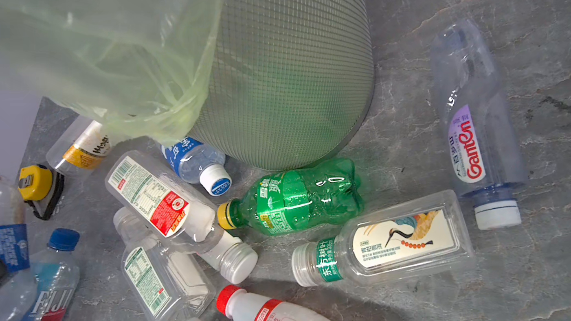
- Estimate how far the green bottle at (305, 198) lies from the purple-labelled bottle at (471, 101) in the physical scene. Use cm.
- 16.8 centimeters
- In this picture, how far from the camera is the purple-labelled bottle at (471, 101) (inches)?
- 9.4 inches
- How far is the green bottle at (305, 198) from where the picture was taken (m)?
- 0.263 meters
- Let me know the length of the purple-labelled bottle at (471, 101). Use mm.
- 182 millimeters
